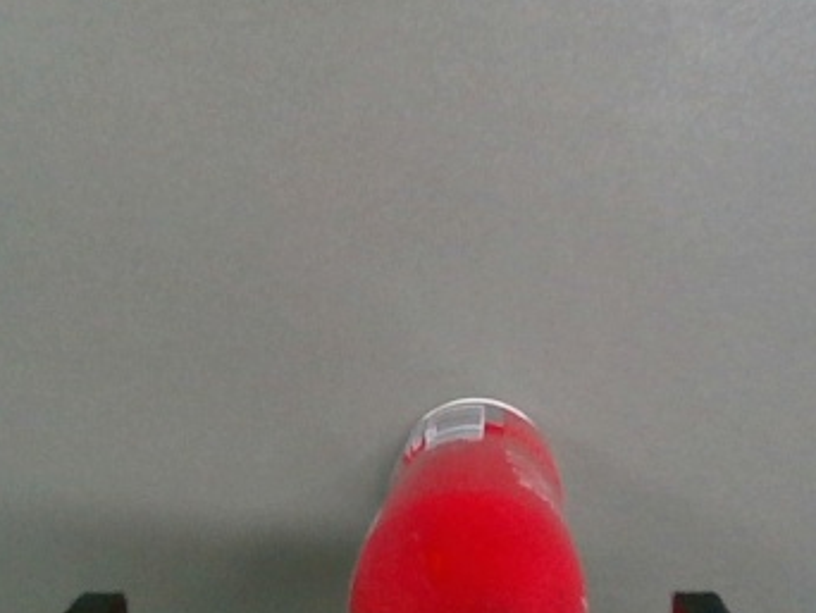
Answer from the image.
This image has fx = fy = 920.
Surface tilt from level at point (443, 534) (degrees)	76
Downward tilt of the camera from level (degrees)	84
